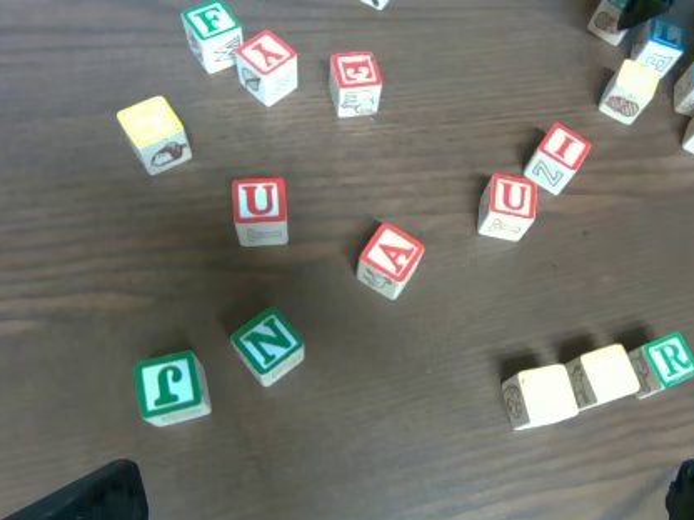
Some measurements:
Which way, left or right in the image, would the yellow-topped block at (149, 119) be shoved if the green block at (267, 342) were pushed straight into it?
Left
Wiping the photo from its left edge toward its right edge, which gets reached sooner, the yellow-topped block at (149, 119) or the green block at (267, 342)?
The yellow-topped block
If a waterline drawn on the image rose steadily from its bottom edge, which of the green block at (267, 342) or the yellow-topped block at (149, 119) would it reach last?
The yellow-topped block
